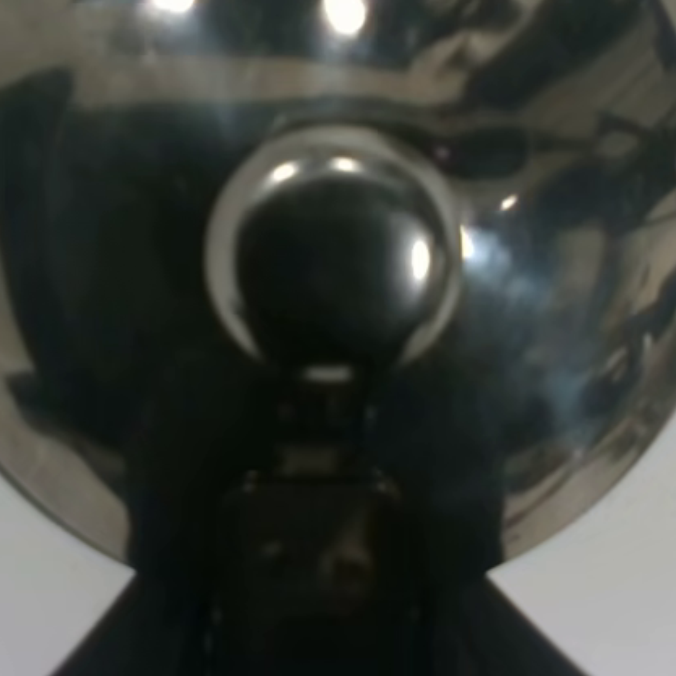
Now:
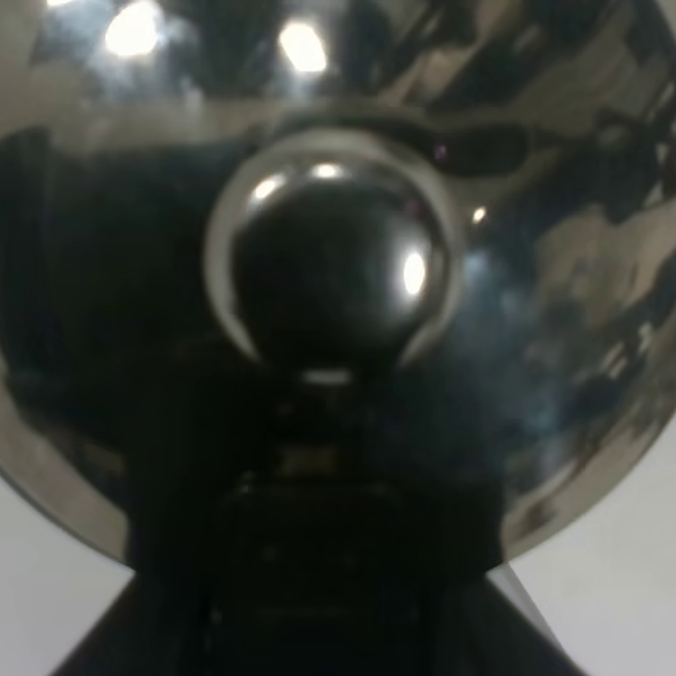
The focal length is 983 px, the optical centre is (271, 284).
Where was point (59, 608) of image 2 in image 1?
out of view
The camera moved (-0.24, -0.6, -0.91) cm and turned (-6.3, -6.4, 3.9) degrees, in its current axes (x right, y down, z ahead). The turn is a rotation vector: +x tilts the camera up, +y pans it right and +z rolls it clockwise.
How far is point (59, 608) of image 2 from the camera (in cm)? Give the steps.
Same point in image 1: out of view, so can't triangulate
Estimated depth ≈ 31.6 cm
